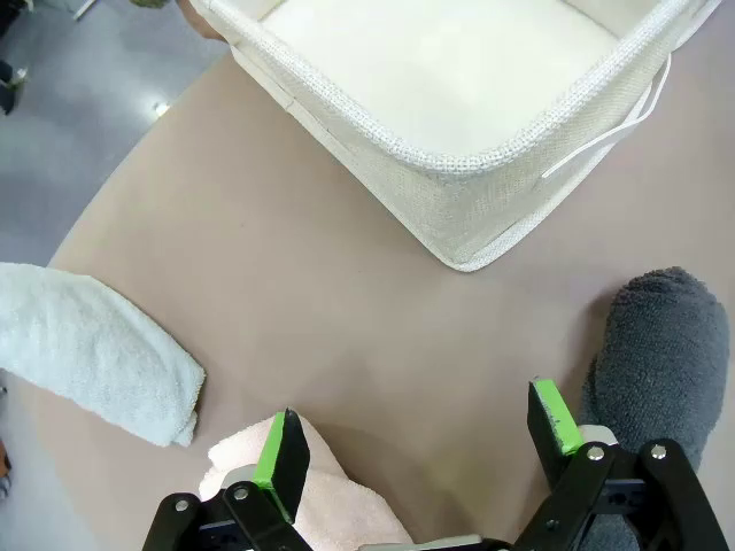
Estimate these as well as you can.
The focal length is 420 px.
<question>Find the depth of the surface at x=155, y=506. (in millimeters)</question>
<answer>about 278 mm</answer>
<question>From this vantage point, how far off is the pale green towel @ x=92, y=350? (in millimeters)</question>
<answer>about 222 mm</answer>
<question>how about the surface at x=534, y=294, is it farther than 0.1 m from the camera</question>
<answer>yes</answer>
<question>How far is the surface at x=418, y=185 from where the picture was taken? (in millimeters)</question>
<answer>about 135 mm</answer>
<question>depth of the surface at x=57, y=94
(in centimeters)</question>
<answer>about 174 cm</answer>
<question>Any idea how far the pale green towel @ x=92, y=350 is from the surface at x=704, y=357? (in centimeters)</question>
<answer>about 34 cm</answer>
